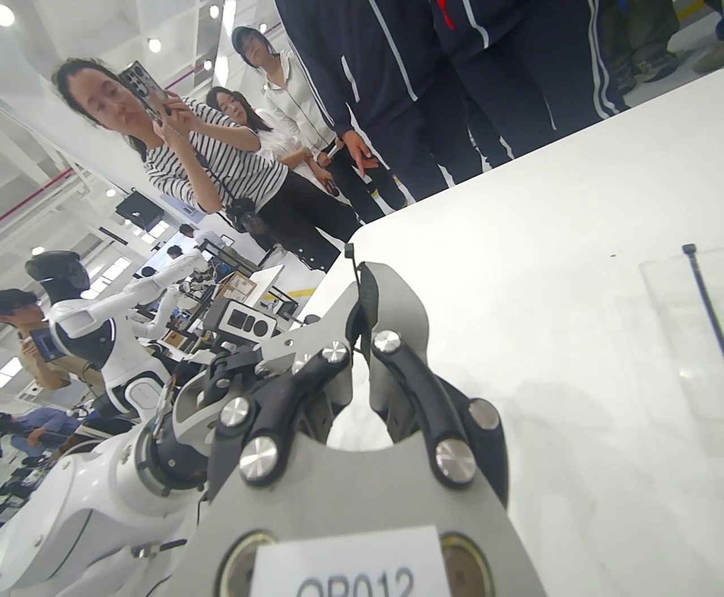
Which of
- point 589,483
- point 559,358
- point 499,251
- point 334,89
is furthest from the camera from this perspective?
point 334,89

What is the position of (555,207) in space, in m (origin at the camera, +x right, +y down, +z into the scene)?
(0.194, -0.080, 0.279)

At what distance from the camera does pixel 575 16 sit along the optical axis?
20.61 inches

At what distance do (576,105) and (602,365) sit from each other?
2.426 ft

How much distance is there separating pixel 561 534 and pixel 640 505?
0.141 feet

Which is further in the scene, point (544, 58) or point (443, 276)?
point (544, 58)

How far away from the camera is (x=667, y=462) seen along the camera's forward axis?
0.128m

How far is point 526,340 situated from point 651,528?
117 millimetres

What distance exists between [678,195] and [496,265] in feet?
0.478

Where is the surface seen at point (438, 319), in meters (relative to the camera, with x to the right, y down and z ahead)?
(0.068, 0.047, 0.300)

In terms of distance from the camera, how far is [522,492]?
6.28 inches

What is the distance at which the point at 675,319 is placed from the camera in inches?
6.26

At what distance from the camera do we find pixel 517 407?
19.0 cm

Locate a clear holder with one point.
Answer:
(678,339)

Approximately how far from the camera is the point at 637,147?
0.828 feet

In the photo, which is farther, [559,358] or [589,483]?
[559,358]

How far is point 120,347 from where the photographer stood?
3.854ft

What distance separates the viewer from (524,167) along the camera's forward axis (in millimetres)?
361
